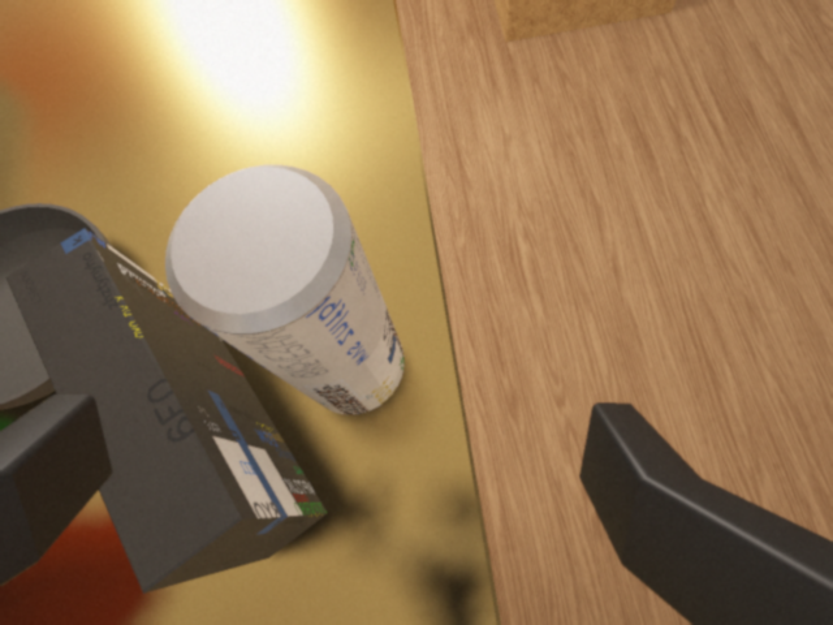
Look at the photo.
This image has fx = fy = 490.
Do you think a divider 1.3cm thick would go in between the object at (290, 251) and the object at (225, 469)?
yes

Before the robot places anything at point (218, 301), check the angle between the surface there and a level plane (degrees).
0°

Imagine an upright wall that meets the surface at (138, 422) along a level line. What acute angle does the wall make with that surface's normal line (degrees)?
0°

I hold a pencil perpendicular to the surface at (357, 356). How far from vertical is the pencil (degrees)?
90°

